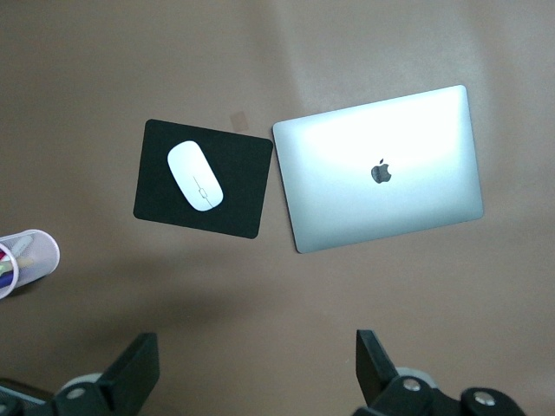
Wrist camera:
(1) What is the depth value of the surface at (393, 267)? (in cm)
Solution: 54.9 centimeters
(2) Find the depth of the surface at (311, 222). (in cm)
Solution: 53.6 centimeters
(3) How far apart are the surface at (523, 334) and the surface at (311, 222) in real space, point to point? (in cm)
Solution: 40.4 centimeters
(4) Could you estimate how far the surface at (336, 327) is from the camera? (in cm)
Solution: 56.2 centimeters
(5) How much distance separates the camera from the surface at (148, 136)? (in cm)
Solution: 53.3 centimeters
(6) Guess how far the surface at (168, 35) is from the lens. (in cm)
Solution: 51.7 centimeters
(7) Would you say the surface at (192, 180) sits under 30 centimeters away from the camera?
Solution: no
